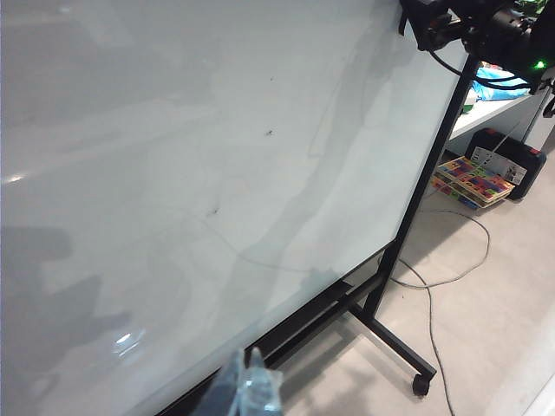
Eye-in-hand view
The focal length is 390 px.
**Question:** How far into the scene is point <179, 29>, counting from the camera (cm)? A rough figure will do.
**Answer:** The camera is separated from point <179, 29> by 34 cm.

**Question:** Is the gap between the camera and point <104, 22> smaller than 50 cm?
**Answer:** yes

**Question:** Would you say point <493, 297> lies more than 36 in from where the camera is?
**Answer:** yes

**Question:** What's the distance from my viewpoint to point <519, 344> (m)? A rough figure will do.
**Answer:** Measured from the camera, point <519, 344> is 1.46 m away.

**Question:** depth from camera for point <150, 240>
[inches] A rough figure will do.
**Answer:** Point <150, 240> is at a depth of 17 in.

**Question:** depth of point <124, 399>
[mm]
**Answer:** Point <124, 399> has a depth from the camera of 569 mm.

